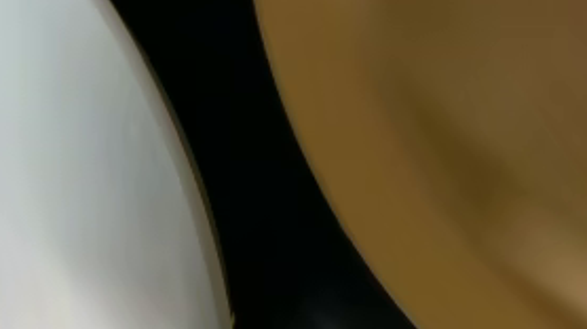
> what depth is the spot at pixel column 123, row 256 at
4.5 in
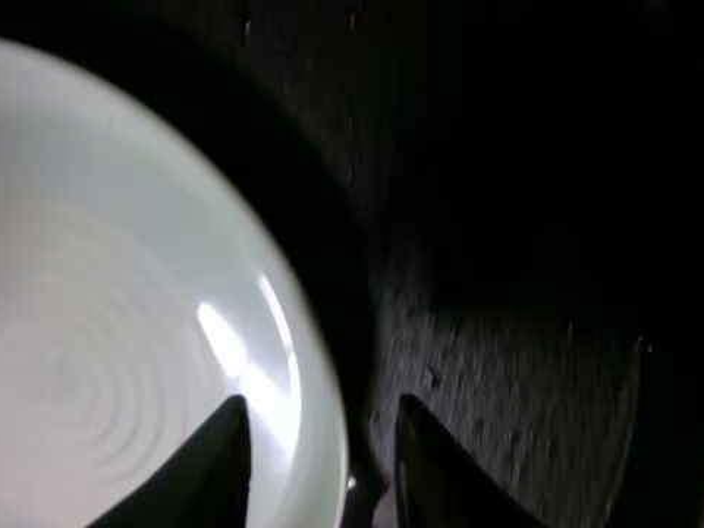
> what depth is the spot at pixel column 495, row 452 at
4.9 in
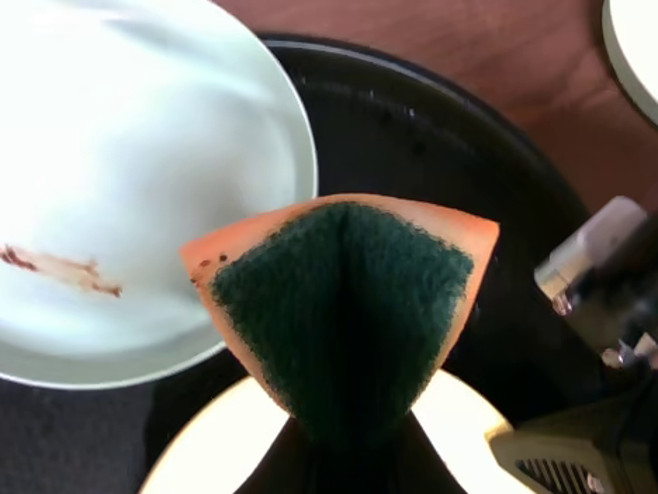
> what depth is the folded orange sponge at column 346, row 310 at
2.8 in
